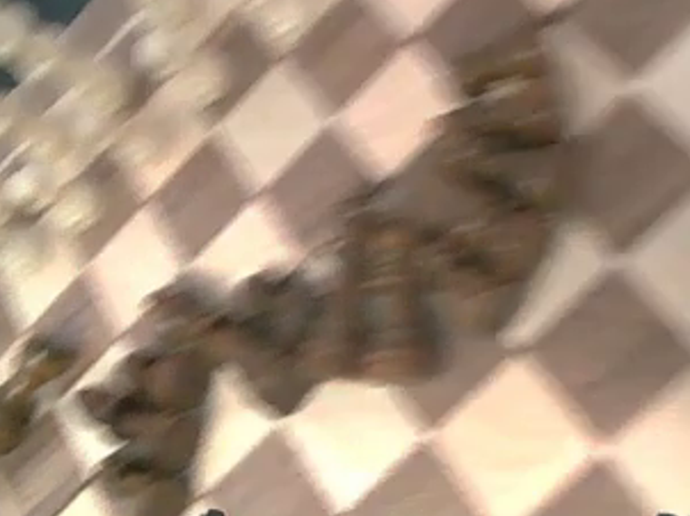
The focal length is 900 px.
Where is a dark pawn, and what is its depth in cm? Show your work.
Location: (400, 355)
Opposite edges: (398, 220), (398, 382)
Span in the image = 382 - 220 = 162 px
True span: about 3.9 cm
Depth = focal length * true span / span in the image = 900 * 3.9 / 162 = 21.7 cm
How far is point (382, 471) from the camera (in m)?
0.218
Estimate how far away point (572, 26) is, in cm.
22.3
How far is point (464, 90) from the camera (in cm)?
23.1
